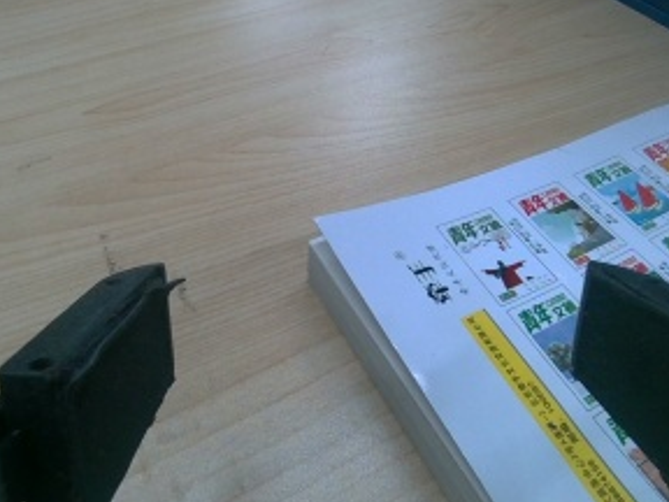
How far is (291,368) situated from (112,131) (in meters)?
0.14

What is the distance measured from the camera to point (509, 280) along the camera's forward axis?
160 mm

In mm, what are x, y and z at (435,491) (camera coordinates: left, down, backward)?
(-28, 67, -139)

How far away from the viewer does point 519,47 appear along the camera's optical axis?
0.29 m

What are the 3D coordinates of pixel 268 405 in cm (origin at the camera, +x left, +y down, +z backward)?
(2.0, 4.7, -15.2)

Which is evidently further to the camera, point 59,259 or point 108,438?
point 59,259

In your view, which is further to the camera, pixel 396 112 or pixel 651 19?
pixel 651 19

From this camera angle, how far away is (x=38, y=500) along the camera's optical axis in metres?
0.06

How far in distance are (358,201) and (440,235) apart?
49 millimetres

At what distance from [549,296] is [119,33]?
26.2 centimetres

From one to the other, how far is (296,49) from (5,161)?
0.15 m

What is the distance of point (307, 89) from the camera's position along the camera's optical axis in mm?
253

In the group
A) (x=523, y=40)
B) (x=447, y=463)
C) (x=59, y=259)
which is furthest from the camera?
(x=523, y=40)

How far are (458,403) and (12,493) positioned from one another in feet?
0.33

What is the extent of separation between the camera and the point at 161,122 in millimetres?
233

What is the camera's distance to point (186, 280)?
0.18 meters

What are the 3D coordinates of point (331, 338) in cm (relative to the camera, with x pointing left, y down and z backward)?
(0.1, 2.9, -16.8)

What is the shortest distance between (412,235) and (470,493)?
0.253 ft

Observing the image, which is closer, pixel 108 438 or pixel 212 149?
pixel 108 438

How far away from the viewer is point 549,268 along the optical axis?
0.540 ft

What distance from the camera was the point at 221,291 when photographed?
177 millimetres

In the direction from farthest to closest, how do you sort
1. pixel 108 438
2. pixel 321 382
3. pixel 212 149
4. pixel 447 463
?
pixel 212 149, pixel 321 382, pixel 447 463, pixel 108 438

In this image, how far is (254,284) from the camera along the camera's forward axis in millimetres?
179
